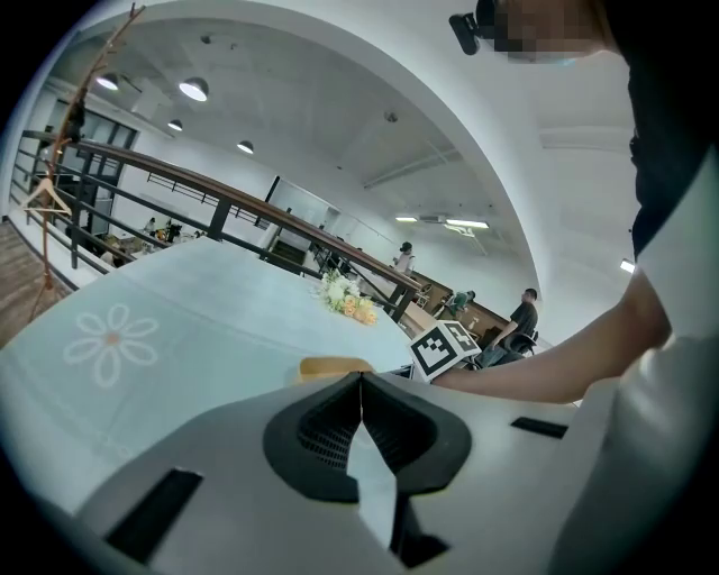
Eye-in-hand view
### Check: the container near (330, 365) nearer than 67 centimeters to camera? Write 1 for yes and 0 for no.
1

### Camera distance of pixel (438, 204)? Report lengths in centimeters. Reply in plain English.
Along the camera's viewing axis, pixel (438, 204) is 426.0 centimeters out.

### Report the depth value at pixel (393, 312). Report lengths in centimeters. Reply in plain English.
From where the picture was taken, pixel (393, 312) is about 126.4 centimeters away.

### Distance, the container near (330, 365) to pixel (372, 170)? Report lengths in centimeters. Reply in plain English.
distance from the container near (330, 365) to pixel (372, 170) is roughly 555.3 centimeters

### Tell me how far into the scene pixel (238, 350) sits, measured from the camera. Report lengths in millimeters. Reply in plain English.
The depth of pixel (238, 350) is 249 millimeters.

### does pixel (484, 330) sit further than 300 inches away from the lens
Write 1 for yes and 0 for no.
0

